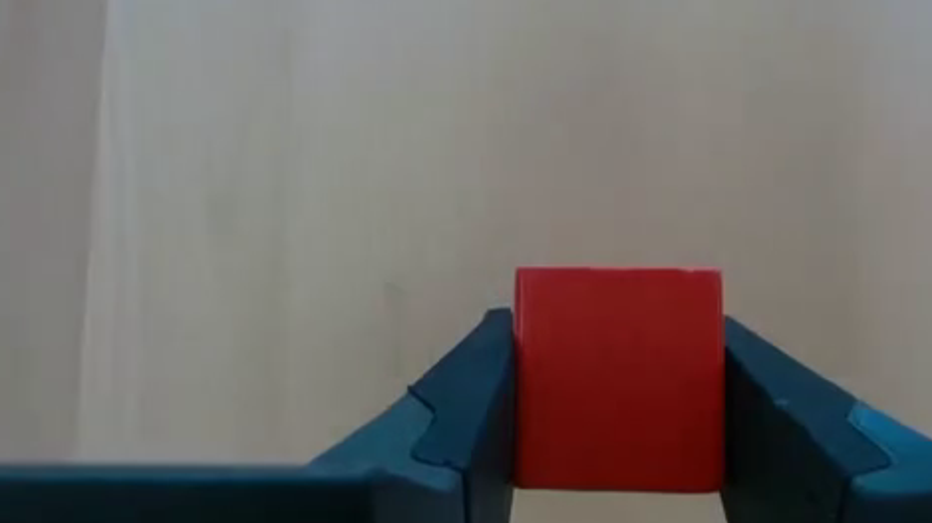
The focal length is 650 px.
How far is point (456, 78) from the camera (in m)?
0.164
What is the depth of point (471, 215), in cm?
16.0
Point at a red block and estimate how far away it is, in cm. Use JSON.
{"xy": [619, 327], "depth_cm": 8.7}
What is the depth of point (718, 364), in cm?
8.8
